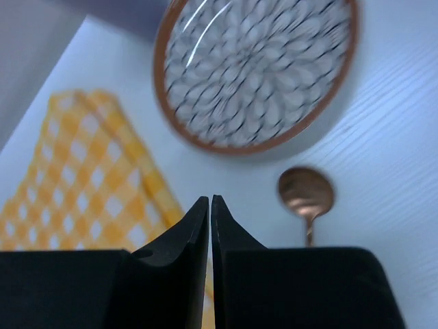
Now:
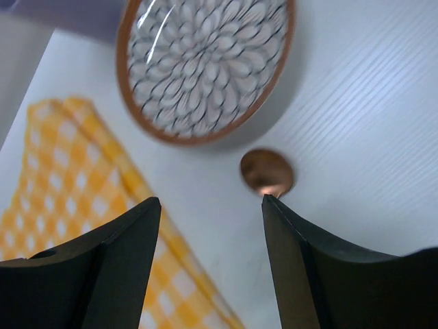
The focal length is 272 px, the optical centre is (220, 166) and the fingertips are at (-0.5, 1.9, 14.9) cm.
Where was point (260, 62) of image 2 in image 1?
[309, 78]
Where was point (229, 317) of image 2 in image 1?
out of view
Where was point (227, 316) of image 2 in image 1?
out of view
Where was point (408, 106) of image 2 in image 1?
out of view
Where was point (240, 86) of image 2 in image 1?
[285, 100]
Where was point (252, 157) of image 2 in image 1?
[293, 175]
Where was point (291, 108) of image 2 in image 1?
[337, 128]
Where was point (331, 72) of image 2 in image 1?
[384, 96]
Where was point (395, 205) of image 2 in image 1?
out of view
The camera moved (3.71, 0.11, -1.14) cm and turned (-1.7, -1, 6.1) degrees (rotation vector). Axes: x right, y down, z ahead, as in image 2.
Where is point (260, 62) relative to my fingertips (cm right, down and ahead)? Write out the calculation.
In image 1: (309, 78)
Lens distortion: small
Without the rotation = (309, 78) rotated by (1.7, 1, -6.1) degrees = (305, 59)
Disparity in x = 305 - 260 = 45 px
Pixels from centre = 305 - 220 = 85 px
Depth = (focal length × move right - pixels from centre × move ahead) / disparity = (272 × 3.71 - 85 × (-1.14)) / 45 = (1009.12 - (-96.9)) / 45 = 1106.02 / 45 = 24.6 cm
Right of the camera = (x - centre x) × depth / focal length = (260 - 220) × 24.6 / 272 = 3.6 cm
Down from the camera = (y - centre y) × depth / focal length = (62 - 166) × 24.6 / 272 = -9.4 cm
From the fingertips = (right, down, depth) - fingertips = (3.6, -9.4, 24.6) - (-0.5, 1.9, 14.9) = (4.1, -11.3, 9.7) cm
Is that point where the fingertips would close? no
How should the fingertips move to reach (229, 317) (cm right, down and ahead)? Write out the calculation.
In image 1: out of view, so can't triangulate
Estimated depth ≈ 27.2 cm
Right of the camera = (x - centre x) × depth / focal length = (229 - 220) × 27.2 / 272 = 0.9 cm
Down from the camera = (y - centre y) × depth / focal length = (317 - 166) × 27.2 / 272 = 15.1 cm
From the fingertips = (right, down, depth) - fingertips = (0.9, 15.1, 27.2) - (-0.5, 1.9, 14.9) = (1.4, 13.2, 12.3) cm
Is that point where the fingertips would close? no
